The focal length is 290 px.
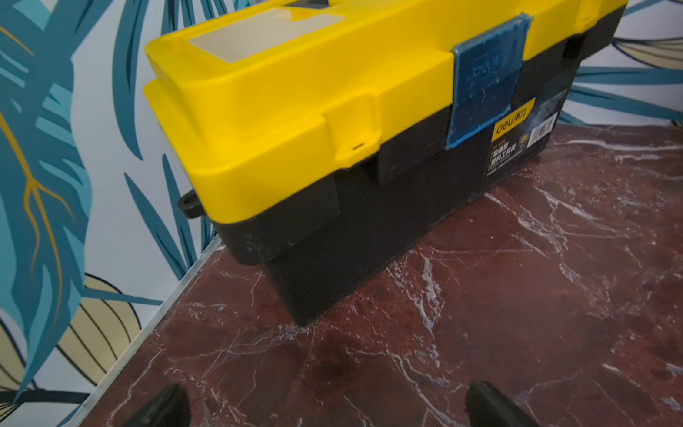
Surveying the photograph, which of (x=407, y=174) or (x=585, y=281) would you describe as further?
(x=585, y=281)

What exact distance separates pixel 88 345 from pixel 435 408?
0.305 m

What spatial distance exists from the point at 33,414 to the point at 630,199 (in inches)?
21.60

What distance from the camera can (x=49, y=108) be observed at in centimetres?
21.5

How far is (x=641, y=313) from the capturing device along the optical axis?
0.208 m

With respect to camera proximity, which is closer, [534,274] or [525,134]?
[534,274]

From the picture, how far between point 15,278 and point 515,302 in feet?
1.238

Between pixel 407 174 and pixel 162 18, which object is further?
pixel 162 18

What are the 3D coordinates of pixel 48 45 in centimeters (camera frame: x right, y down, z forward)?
(-21.9, -11.8, 21.3)

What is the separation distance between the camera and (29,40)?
0.203 meters

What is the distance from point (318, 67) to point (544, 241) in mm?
241

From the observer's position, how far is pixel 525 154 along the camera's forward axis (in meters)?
0.312

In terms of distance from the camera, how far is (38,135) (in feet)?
0.690

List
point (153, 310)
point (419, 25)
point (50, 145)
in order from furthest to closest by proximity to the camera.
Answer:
point (153, 310) > point (50, 145) > point (419, 25)

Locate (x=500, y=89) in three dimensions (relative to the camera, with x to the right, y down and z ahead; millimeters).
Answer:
(103, -75, 200)

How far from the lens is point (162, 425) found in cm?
7.5

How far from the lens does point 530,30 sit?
193 millimetres

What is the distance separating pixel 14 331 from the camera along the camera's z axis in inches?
8.05

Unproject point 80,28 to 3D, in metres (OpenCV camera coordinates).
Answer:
(-0.211, -0.139, 0.231)

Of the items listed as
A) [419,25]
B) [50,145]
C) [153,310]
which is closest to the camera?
[419,25]

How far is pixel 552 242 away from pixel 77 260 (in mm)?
411

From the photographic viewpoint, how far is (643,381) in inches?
7.09

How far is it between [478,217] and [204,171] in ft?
0.843
